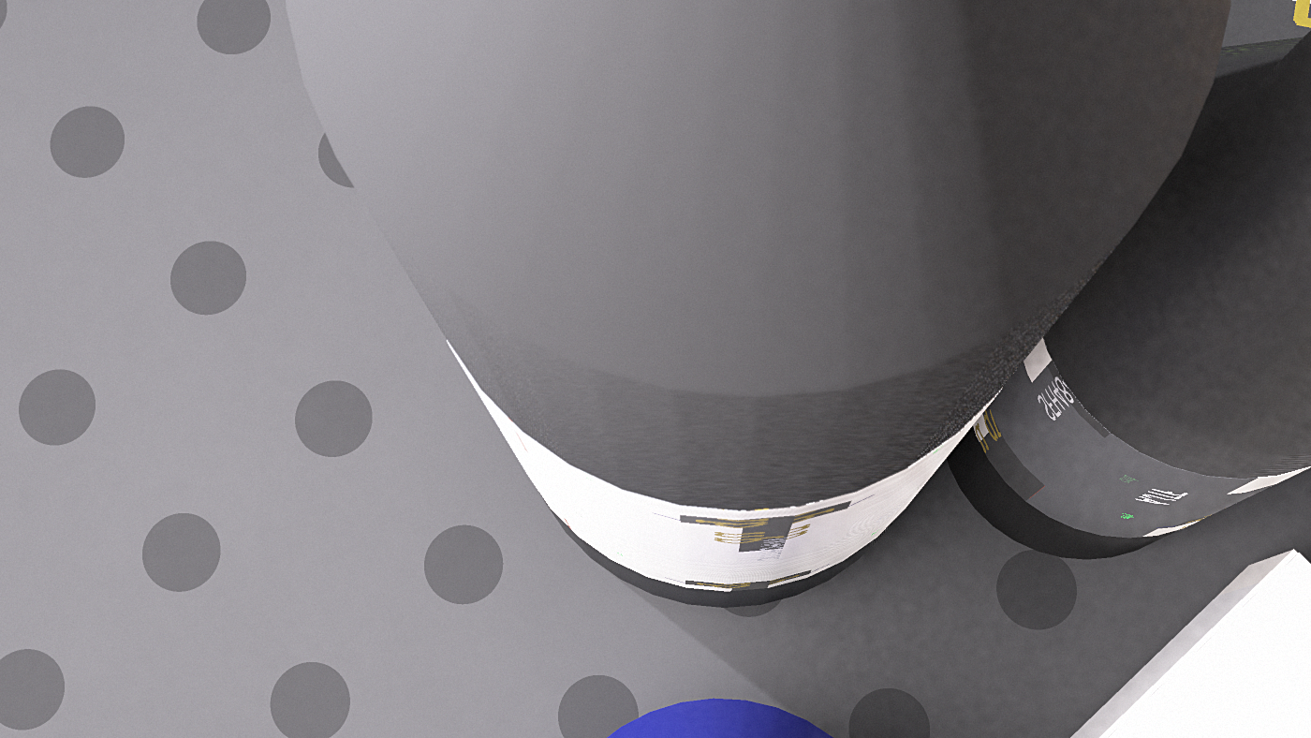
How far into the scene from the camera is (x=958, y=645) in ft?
1.272

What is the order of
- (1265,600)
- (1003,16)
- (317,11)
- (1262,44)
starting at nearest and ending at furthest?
(1003,16)
(317,11)
(1262,44)
(1265,600)

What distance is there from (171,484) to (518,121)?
27.3cm

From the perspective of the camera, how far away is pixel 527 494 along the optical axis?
39.6cm

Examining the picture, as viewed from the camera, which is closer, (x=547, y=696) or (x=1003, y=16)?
(x=1003, y=16)

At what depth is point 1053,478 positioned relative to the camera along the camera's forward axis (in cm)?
32.5

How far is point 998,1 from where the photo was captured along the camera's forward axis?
136mm

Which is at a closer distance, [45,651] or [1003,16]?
[1003,16]

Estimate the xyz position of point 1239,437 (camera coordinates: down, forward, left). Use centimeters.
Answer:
(0.9, 25.4, -8.0)

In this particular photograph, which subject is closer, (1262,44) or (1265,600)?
(1262,44)

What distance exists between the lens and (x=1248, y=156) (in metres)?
0.221

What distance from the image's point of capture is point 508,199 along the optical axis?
0.153 m

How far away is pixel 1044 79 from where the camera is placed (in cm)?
14.5

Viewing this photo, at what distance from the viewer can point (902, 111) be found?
0.139m

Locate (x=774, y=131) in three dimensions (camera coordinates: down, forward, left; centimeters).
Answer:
(-1.8, 13.9, -0.9)

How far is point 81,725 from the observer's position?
0.389m

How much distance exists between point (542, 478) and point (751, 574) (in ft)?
0.167

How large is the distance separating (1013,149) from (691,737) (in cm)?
15.0

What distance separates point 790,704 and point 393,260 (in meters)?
0.129

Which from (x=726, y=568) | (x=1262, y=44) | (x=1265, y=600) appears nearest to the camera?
(x=1262, y=44)

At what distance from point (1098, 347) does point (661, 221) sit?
12.7 cm

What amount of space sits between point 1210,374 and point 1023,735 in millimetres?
157

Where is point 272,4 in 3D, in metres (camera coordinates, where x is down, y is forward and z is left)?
(-0.083, 0.421, 0.087)
